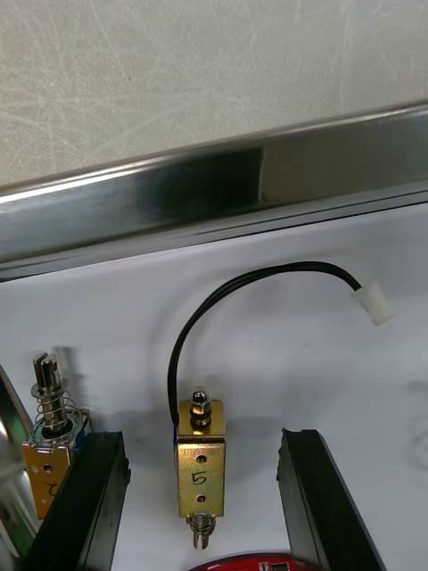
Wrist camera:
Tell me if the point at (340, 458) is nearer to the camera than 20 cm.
Yes.

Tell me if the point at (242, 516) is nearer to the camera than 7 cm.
No.

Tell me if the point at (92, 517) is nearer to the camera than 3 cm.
No.

